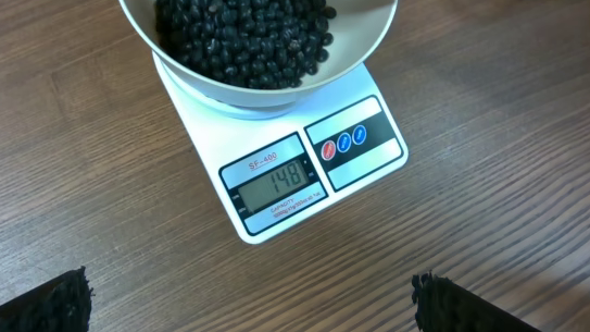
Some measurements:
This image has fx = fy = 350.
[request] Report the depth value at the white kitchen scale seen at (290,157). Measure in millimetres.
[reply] 268 millimetres.
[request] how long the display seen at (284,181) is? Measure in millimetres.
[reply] 51 millimetres.
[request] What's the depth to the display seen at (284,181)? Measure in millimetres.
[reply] 267 millimetres.
